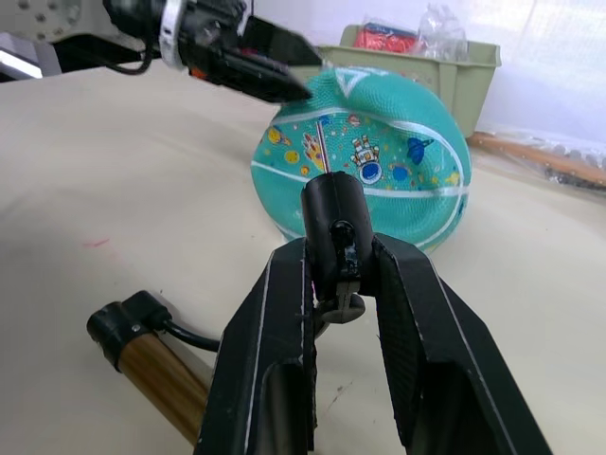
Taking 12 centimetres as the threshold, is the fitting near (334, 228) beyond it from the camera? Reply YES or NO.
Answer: NO
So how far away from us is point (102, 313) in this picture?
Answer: ~9.3 inches
